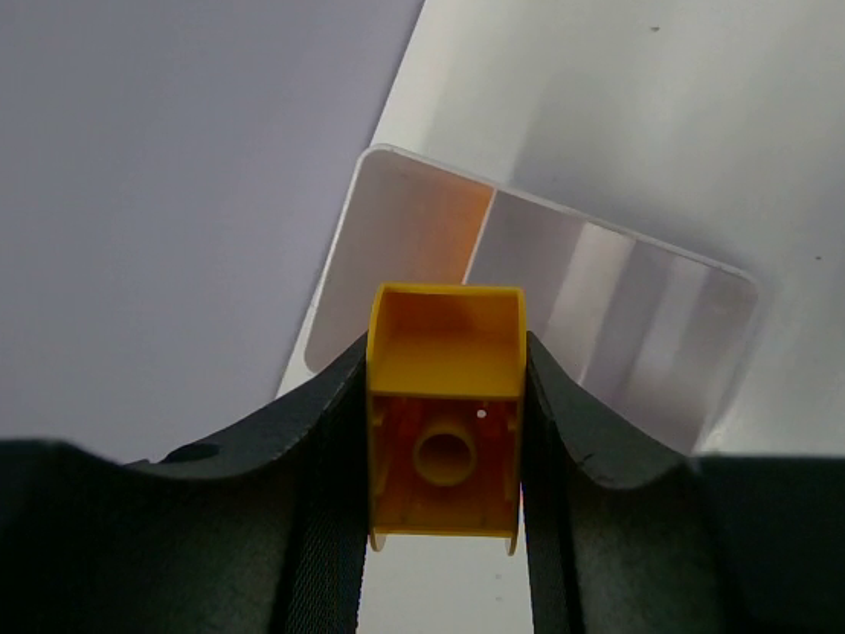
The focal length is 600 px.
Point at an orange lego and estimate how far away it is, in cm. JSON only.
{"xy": [444, 389], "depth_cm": 11.6}
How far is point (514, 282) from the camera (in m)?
0.271
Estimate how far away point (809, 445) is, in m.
0.274
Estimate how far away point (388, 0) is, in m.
0.350
